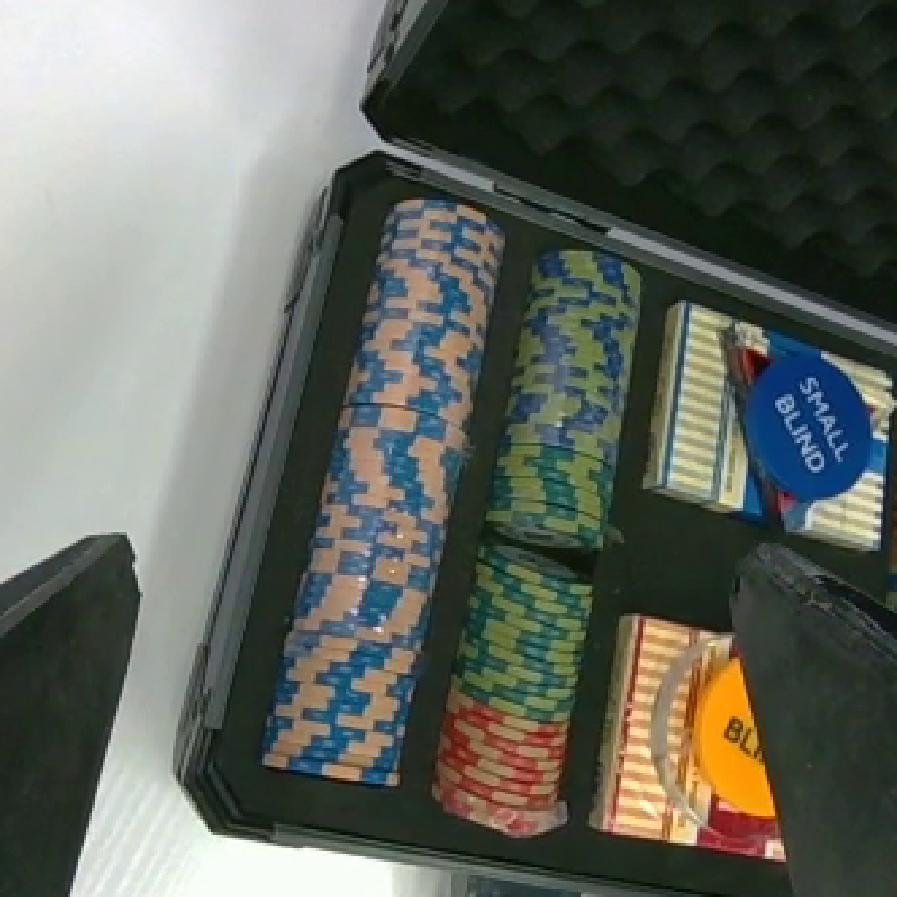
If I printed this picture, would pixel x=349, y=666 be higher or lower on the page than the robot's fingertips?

Lower.

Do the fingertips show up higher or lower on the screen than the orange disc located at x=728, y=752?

Higher.

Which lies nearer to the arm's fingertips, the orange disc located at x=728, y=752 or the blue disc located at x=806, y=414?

The orange disc.

